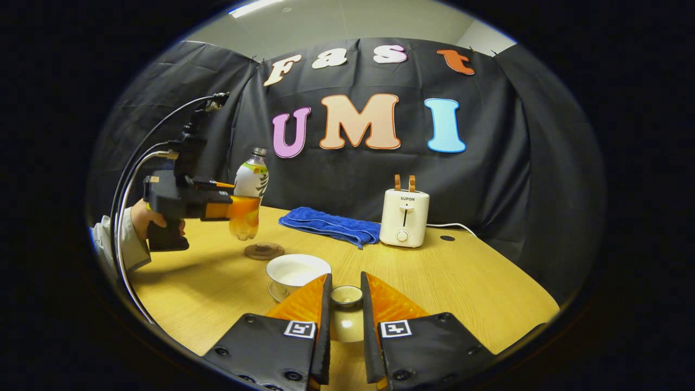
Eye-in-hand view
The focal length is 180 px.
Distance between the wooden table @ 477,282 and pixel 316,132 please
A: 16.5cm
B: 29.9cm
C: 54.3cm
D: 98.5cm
D
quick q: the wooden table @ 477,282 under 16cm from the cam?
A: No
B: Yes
A
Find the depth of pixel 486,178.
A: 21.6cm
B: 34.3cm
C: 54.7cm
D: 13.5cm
C
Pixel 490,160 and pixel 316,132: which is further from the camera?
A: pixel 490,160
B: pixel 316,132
B
